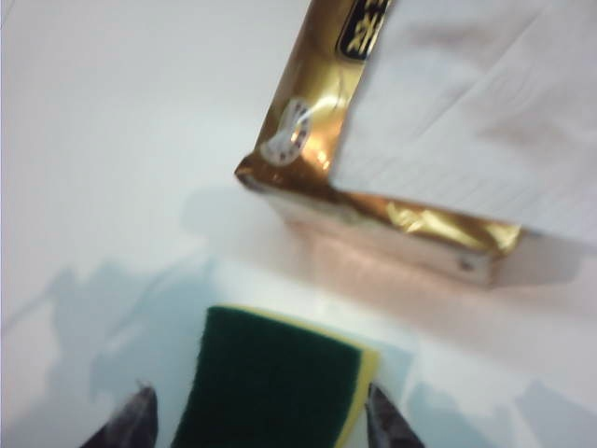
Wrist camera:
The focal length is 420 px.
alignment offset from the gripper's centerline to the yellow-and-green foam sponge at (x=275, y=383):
left: 0.2 cm; down: 5.2 cm
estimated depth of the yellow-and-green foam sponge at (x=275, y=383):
15.8 cm
